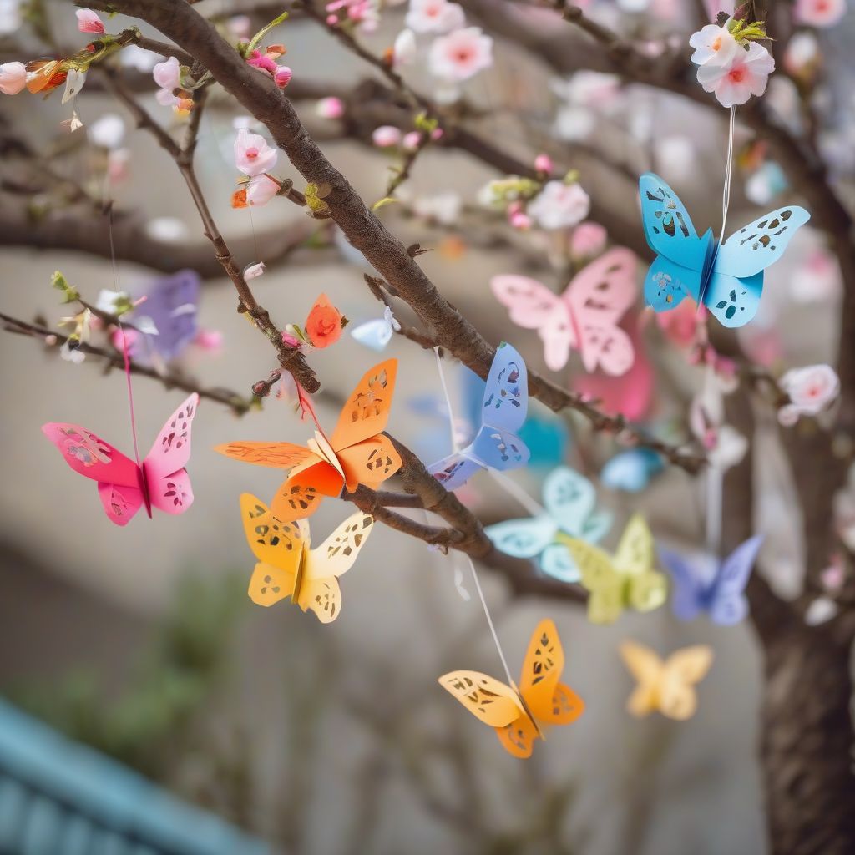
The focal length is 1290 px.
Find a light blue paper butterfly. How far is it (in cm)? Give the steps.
Location: (709, 257)
Opposite edges: (647, 242), (765, 268)
Apparent size = √((765 − 647)² + (268 − 242)²) = 121 px
Real size ≈ 7.0 cm
Depth = focal length × real size / apparent size = 1290 × 7.0 / 121 = 74.6 cm
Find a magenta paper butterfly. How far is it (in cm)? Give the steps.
Location: (131, 474)
Opposite edges: (45, 435), (189, 476)
Apparent size = √((189 − 45)² + (476 − 435)²) = 150 px
Real size ≈ 9.0 cm
Depth = focal length × real size / apparent size = 1290 × 9.0 / 150 = 77.4 cm
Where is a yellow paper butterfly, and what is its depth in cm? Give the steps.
Location: (523, 700)
Opposite edges: (473, 714), (559, 678)
Apparent size = √((559 − 473)² + (714 − 678)²) = 93 px
Real size ≈ 5.8 cm
Depth = focal length × real size / apparent size = 1290 × 5.8 / 93 = 80.5 cm
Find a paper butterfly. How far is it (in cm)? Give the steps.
Location: (332, 453)
Opposite edges: (271, 503), (394, 388)
Apparent size = √((394 − 271)² + (503 − 388)²) = 168 px
Real size ≈ 9.5 cm
Depth = focal length × real size / apparent size = 1290 × 9.5 / 168 = 72.9 cm
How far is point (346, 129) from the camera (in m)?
1.111
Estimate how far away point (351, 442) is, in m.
0.730
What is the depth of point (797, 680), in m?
1.169
